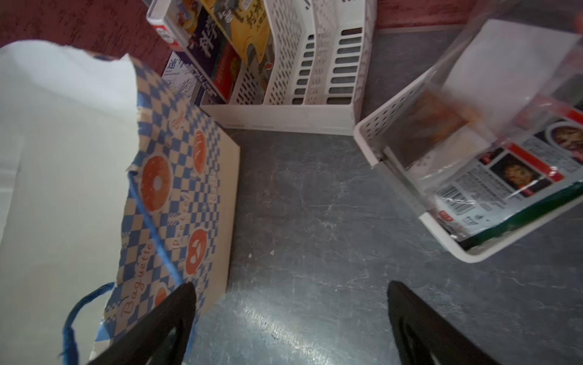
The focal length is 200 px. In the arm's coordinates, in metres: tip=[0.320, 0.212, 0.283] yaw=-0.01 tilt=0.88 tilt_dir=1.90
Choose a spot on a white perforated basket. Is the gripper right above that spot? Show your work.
White perforated basket: at (394, 104)
Where the gripper would land: (350, 270)
Error right in the picture ≈ 0.094 m
Error up in the picture ≈ 0.223 m
Picture right, in the arm's axes = (cos(yaw), sin(yaw)) = (cos(-0.01), sin(-0.01)) = (1.000, -0.010)
Picture up, in the arm's axes = (-sin(yaw), cos(yaw)) = (0.010, 1.000)
Move = error right × picture right + error up × picture up = 0.094 × (1.000, -0.010) + 0.223 × (0.010, 1.000) = (0.096, 0.222) m
New position = tip + move = (0.320, 0.212) + (0.096, 0.222) = (0.416, 0.434) m
Distance to move = √(0.096² + 0.222²) = 0.242 m
Lined up (within 0.02 m)? 0.242 ≥ 0.02, so no
